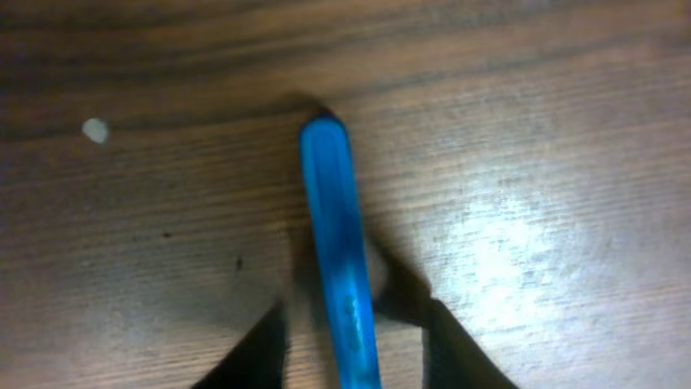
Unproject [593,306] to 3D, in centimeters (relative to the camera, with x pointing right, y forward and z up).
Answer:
(7.4, 10.3, -3.3)

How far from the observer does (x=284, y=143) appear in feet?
0.26

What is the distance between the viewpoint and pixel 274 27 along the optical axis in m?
0.07

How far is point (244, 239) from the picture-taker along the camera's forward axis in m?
0.09

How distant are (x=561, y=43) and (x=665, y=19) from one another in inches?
0.88

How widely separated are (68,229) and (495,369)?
0.10m

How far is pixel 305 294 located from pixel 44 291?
0.218ft

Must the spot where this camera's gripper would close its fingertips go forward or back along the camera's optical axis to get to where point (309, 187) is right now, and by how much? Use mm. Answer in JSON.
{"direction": "back", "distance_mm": 17}

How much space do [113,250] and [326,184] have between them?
0.06 meters

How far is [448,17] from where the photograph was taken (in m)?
0.07

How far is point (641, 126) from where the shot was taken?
8.3 centimetres

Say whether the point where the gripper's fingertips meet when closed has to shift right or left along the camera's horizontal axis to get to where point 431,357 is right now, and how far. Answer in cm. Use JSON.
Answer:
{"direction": "right", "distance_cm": 2.1}

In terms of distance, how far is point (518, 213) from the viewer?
90mm

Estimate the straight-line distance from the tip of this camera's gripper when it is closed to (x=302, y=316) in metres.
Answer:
0.01

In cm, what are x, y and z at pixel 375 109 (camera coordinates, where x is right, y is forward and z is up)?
(0.7, 7.8, 1.8)

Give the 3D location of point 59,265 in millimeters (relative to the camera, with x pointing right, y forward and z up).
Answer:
(-71, 87, -18)

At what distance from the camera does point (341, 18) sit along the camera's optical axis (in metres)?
0.07

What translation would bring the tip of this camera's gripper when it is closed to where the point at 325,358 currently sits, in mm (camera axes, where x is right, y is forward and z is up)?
(-5, 8, -14)

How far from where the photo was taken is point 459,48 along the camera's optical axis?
74 millimetres

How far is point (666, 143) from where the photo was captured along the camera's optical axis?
8.5cm

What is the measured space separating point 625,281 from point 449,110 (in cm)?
7.6

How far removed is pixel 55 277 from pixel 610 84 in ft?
0.46
